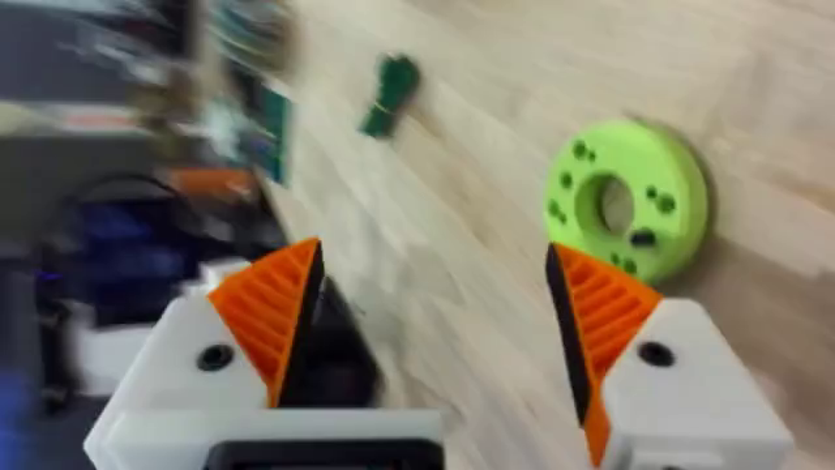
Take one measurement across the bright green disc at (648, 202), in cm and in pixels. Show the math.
Real span ~ 8.5 cm
Opposite edges: (555, 162), (705, 227)
Span in the image = sqrt((705 - 555)**2 + (227 - 162)**2) = 163 px
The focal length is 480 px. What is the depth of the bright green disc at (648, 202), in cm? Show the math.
Distance from the camera = focal length * real span / span in the image = 480 * 8.5 / 163 = 25.0 cm
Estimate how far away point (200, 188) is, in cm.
167.6
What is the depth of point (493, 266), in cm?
36.4
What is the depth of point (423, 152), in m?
0.44
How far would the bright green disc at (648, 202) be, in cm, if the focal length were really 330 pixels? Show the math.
Distance from the camera = focal length * real span / span in the image = 330 * 8.5 / 163 = 17.2 cm
